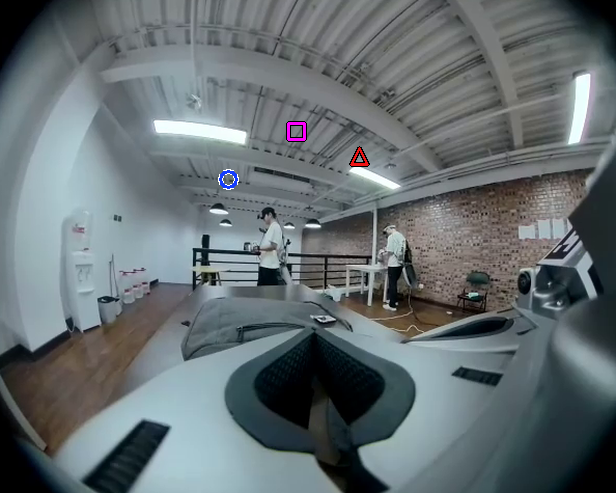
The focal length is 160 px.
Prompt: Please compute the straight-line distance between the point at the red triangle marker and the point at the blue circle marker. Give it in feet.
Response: The distance separating the point at the red triangle marker and the point at the blue circle marker is roughly 11.8 ft.

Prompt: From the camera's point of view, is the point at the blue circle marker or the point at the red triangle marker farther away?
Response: Of the point at the red triangle marker and the point at the blue circle marker, the more distant from the viewpoint is the point at the blue circle marker.

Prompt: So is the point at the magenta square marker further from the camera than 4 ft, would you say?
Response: yes

